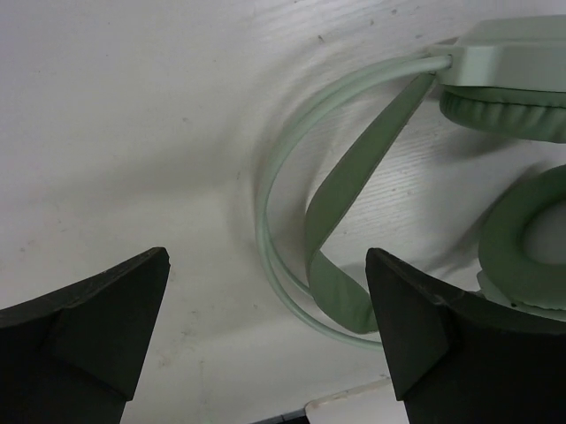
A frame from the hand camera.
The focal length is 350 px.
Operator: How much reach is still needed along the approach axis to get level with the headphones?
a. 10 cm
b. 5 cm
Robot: b
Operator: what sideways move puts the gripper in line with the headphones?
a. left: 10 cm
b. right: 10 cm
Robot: b
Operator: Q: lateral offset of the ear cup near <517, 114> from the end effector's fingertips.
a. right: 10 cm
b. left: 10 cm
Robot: a
